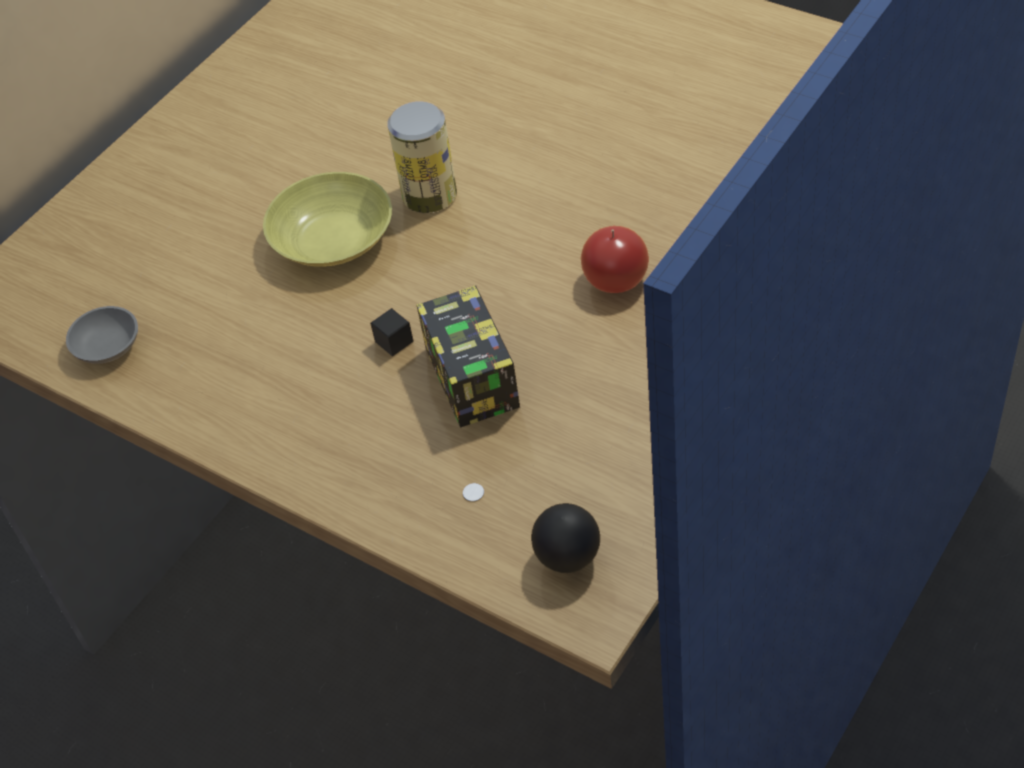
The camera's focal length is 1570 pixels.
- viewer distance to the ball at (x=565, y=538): 1.48 meters.
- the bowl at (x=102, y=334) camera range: 1.78 meters.
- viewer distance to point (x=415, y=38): 2.08 meters.
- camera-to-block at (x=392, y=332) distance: 1.70 meters.
